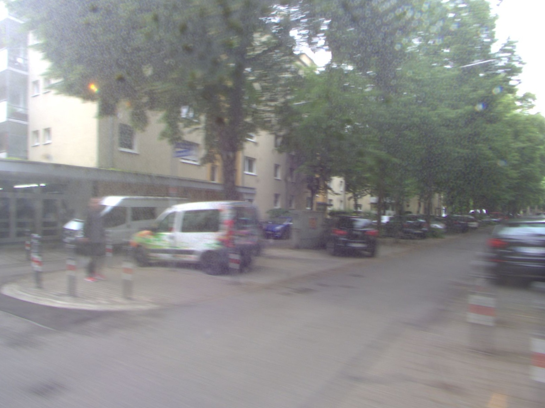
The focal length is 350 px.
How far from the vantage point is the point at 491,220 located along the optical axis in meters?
48.3

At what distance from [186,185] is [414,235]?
46.4ft

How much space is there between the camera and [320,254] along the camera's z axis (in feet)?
42.2

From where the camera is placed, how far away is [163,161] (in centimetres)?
2063

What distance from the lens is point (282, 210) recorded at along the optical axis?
30688 mm

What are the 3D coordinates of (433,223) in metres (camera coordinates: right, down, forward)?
(12.33, 1.43, 27.12)

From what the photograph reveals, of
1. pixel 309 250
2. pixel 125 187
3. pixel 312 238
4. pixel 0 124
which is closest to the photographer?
pixel 309 250

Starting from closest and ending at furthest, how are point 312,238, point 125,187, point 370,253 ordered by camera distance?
1. point 370,253
2. point 312,238
3. point 125,187

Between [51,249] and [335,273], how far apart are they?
11591mm

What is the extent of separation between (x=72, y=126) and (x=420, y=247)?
1858 centimetres

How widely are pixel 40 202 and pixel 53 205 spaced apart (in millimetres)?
5568

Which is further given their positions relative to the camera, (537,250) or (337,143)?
(337,143)

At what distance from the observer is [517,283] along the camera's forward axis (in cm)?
857

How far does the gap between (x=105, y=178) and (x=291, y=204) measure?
76.7 ft

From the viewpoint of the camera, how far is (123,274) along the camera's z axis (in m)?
8.07

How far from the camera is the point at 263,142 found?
103 ft

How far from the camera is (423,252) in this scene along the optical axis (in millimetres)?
14921

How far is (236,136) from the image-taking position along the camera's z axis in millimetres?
12187

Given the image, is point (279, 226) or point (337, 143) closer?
point (337, 143)

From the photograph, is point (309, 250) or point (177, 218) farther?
point (309, 250)

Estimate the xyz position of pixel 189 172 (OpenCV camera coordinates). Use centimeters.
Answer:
(-548, -199, 2258)

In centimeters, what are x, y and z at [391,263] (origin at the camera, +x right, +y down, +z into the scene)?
(383, 184, 1133)

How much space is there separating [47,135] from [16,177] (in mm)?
4341
